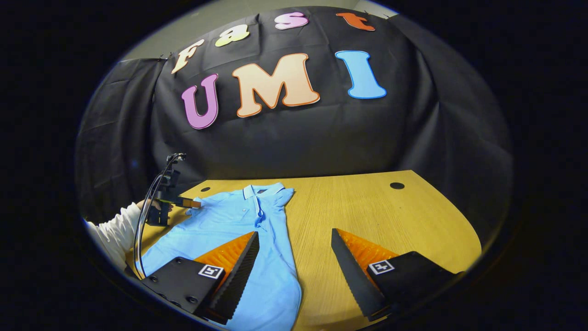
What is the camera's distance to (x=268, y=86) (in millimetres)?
529

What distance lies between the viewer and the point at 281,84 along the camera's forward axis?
521mm

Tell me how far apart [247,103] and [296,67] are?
0.918 ft

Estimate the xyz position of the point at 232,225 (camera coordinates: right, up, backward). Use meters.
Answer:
(-0.169, -0.171, -0.351)

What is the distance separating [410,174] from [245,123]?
2.533ft

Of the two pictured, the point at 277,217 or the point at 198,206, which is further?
the point at 198,206

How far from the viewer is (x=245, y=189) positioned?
0.58 metres

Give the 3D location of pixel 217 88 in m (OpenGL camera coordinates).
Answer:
(-0.376, 0.447, -0.544)

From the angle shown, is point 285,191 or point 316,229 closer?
point 316,229

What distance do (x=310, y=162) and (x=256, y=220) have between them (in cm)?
37.2

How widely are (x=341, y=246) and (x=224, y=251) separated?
0.10m

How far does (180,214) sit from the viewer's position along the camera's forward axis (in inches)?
16.17

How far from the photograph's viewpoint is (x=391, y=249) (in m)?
0.20

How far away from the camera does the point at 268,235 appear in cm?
30.5

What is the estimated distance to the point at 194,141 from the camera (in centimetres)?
66.0

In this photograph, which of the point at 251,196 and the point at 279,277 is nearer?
the point at 279,277

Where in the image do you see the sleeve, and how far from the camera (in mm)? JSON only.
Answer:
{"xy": [202, 203], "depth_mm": 481}

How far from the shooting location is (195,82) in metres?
0.52
